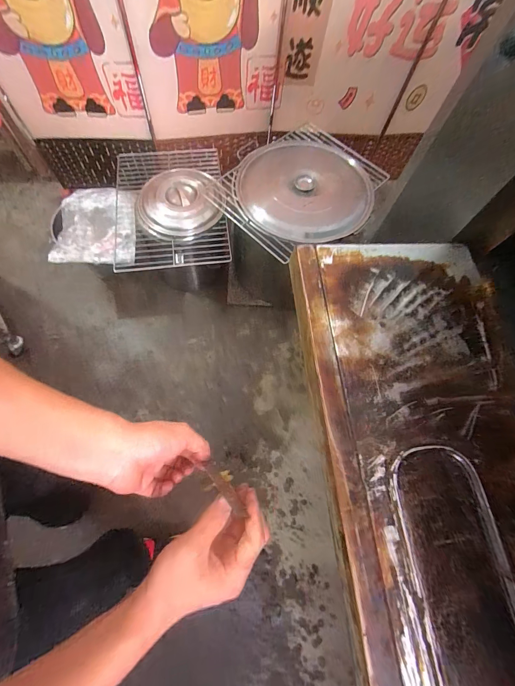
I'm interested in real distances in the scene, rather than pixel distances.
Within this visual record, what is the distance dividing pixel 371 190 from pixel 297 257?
74.7cm

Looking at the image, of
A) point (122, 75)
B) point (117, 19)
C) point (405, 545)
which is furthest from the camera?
point (122, 75)

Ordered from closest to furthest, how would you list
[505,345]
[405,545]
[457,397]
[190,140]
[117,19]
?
[405,545] < [457,397] < [505,345] < [117,19] < [190,140]

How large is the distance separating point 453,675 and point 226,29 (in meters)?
1.554

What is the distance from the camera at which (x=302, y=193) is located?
3.400ft

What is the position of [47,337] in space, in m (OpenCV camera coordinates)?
(-0.926, -0.030, 1.317)

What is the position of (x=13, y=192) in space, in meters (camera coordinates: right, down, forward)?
(-1.342, -0.831, 1.603)

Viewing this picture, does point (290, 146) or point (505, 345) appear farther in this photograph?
point (290, 146)

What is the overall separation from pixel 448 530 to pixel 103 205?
1.438 metres

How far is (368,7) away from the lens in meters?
0.973

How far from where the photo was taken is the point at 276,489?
1.162 m

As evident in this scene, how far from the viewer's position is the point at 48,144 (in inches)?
52.20

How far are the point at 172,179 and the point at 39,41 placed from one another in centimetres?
58.9

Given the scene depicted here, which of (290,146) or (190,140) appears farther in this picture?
(190,140)

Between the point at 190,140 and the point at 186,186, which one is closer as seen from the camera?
the point at 186,186

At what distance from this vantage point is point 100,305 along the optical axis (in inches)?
56.19

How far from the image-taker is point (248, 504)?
1.144 ft

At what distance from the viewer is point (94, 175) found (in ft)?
4.851

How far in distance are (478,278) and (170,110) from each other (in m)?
1.348

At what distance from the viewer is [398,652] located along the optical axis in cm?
31.0

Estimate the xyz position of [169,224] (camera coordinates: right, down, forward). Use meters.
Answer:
(-0.319, -0.429, 1.079)

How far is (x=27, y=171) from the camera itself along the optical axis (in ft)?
5.436

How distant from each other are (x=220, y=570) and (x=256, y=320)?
115.7 cm
